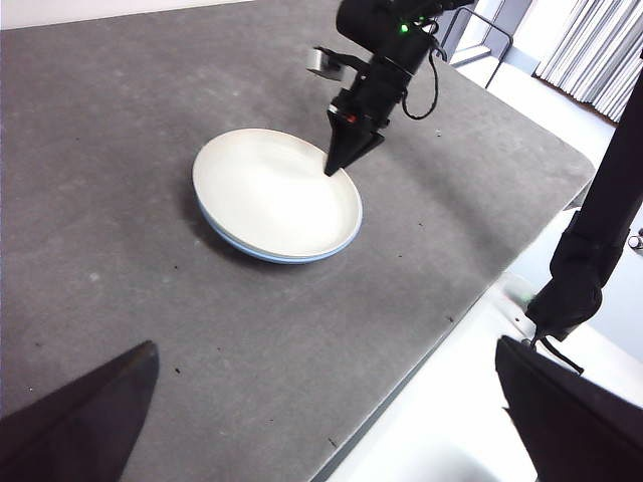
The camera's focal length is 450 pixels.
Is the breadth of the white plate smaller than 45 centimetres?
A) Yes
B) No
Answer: A
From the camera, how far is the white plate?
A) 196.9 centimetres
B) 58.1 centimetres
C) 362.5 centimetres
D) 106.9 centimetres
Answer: B
